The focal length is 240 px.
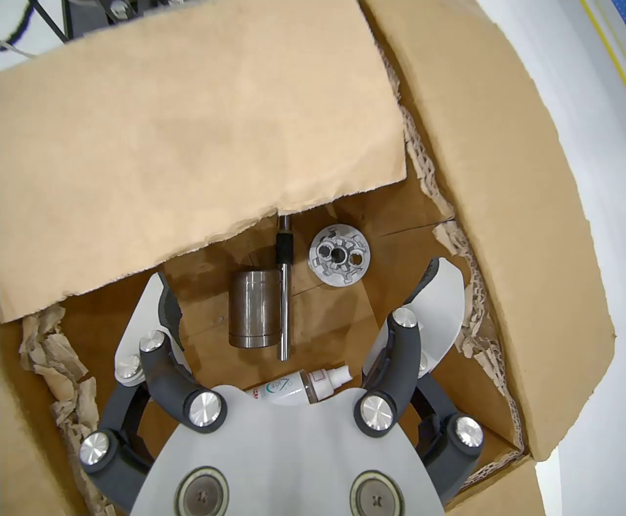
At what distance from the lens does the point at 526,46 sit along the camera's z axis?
114.4cm

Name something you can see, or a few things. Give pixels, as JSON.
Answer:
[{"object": "small white spray bottle", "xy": [298, 386]}, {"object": "thin metal rod", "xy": [284, 293]}, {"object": "steel cylinder", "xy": [253, 311]}, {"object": "round toothed metal disc", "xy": [339, 254]}]
